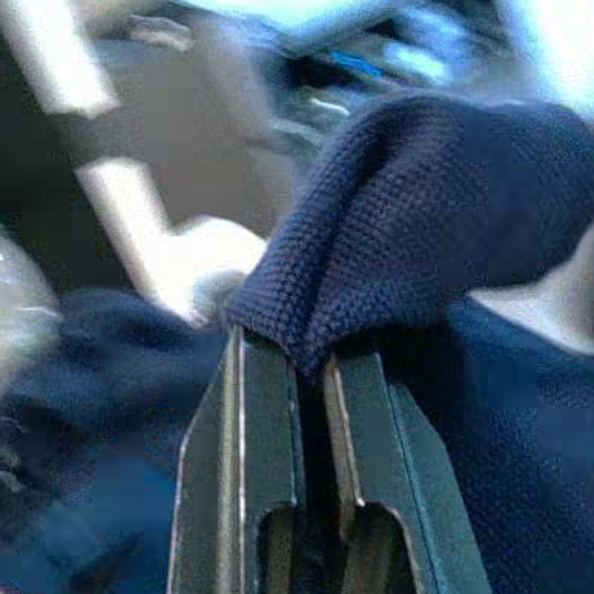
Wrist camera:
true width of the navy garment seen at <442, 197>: 3.1 cm.
